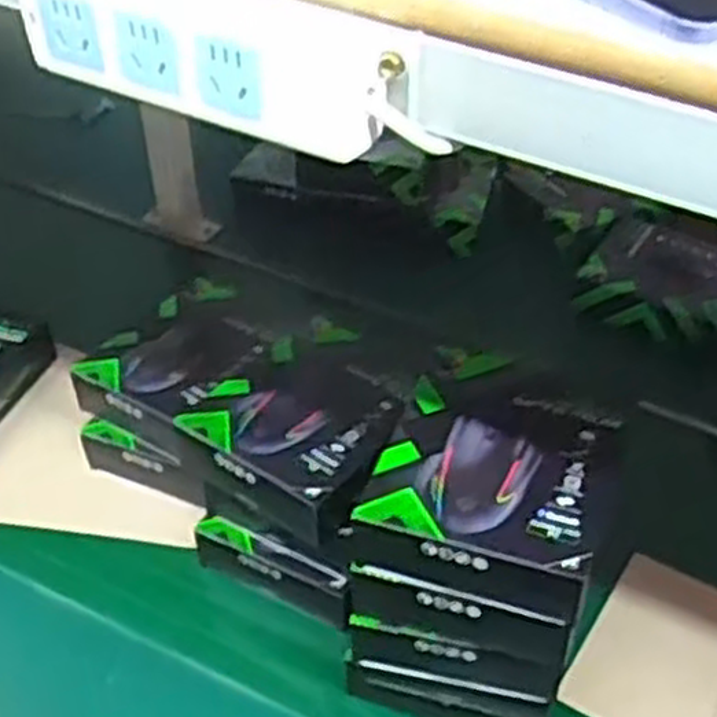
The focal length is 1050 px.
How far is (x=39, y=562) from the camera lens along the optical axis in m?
0.981

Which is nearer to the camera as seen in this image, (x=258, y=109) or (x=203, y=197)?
(x=258, y=109)

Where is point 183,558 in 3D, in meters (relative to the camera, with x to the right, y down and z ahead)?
(-0.166, 0.190, 1.001)

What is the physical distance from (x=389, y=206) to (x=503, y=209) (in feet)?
0.451

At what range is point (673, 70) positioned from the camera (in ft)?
1.257

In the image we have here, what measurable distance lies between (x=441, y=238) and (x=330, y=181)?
150mm

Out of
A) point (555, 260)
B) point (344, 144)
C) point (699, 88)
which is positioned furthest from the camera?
point (555, 260)

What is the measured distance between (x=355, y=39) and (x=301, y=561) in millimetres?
551

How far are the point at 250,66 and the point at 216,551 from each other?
0.573 metres

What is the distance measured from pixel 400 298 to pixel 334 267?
0.094m

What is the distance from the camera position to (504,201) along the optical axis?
126.6 cm

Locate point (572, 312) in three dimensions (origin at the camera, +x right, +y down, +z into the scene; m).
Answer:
(0.260, -0.056, 1.264)

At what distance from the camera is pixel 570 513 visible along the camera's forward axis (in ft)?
2.190

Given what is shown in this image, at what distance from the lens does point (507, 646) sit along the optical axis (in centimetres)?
70.5

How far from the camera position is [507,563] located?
65.2 cm

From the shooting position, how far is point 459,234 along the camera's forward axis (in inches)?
50.54

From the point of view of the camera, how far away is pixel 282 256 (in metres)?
1.353

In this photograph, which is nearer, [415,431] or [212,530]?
[415,431]

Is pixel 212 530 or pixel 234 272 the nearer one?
pixel 212 530

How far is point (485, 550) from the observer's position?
653mm

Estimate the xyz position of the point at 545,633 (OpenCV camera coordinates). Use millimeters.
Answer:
(126, 185, 685)

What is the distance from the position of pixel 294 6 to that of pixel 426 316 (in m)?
0.880

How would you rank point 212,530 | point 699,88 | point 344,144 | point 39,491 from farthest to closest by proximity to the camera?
1. point 39,491
2. point 212,530
3. point 344,144
4. point 699,88
